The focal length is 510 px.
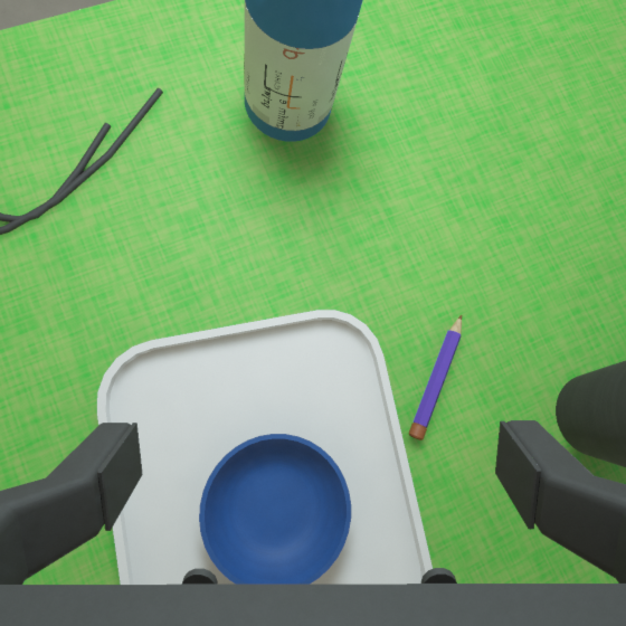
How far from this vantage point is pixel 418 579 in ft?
1.055

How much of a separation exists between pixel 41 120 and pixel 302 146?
178 millimetres

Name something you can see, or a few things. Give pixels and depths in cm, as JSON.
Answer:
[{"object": "bottle", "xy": [294, 63], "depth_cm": 28.8}, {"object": "pencil", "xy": [436, 381], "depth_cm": 34.1}, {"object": "tray", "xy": [247, 398], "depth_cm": 32.9}, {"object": "bowl", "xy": [275, 511], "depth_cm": 31.4}]

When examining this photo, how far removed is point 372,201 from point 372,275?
0.180 feet

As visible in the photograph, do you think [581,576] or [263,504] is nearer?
[263,504]

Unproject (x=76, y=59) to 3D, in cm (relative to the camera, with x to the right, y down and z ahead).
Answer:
(-16.6, -17.8, 36.1)

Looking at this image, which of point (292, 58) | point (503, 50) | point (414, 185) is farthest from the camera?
point (503, 50)

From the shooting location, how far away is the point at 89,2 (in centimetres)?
130.1

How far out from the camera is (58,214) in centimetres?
33.9

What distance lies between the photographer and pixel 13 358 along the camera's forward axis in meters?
0.318

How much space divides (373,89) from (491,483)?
11.58 inches

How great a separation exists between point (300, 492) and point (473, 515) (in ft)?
0.382

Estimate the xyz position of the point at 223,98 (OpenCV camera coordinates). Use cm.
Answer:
(-6.5, -15.4, 37.0)

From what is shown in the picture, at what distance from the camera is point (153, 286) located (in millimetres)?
338

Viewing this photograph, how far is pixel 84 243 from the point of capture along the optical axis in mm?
337

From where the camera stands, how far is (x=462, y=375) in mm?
354

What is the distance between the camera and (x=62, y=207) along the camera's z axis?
340 mm

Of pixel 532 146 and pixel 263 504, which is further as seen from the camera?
pixel 532 146
